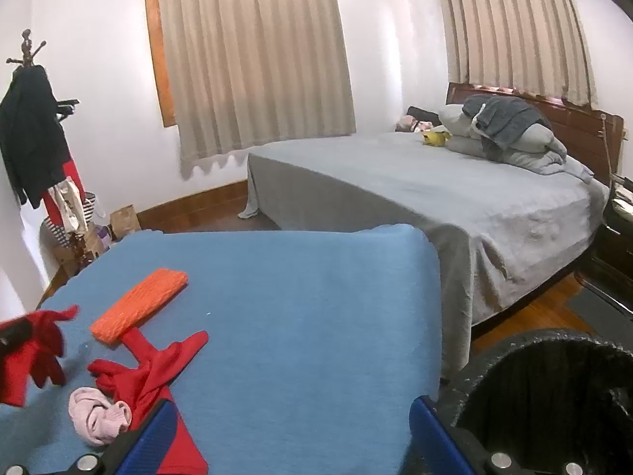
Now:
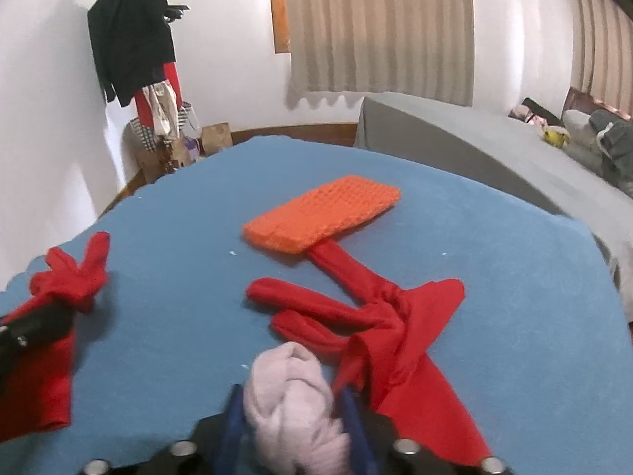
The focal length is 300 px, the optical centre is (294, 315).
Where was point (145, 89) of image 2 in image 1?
[51, 189]
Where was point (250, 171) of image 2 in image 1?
[109, 276]
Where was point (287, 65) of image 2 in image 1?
[175, 137]
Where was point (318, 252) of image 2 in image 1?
[125, 337]
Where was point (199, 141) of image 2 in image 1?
[109, 227]
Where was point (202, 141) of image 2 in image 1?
[112, 227]
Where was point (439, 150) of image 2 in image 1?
[310, 191]
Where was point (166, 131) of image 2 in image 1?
[75, 227]
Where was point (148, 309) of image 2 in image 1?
[45, 389]
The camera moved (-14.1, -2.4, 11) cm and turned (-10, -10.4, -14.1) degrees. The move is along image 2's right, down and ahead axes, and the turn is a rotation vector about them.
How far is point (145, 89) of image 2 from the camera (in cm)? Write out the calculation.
In image 1: (51, 189)
Lens distortion: too large to triangulate
Depth ≈ 97.8 cm
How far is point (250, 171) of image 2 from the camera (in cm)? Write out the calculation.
In image 1: (109, 276)
Lens distortion: too large to triangulate
Depth ≈ 34.8 cm
